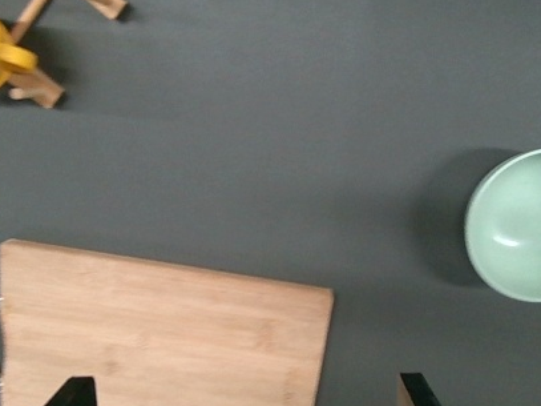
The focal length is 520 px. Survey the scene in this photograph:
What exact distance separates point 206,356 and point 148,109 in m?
0.247

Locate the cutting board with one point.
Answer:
[157, 361]

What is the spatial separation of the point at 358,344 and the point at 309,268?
95mm

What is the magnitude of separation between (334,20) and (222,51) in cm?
10.1

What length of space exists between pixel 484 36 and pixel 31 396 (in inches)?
22.42

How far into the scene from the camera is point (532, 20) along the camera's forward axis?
1.418 feet

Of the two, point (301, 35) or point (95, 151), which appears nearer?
point (301, 35)

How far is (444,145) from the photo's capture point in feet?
1.517

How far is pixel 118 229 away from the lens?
0.505 metres

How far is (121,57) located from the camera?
1.532 feet

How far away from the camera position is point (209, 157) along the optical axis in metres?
0.482

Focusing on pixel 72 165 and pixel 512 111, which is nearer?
pixel 512 111

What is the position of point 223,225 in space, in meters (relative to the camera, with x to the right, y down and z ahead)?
(-0.044, 0.022, 0.496)

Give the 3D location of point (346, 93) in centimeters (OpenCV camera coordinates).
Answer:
(6.7, -9.7, 45.8)

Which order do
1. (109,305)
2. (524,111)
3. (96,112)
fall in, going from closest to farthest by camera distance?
1. (524,111)
2. (96,112)
3. (109,305)

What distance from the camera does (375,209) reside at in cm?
48.1

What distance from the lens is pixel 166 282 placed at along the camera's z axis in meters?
0.500

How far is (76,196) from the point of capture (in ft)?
1.644
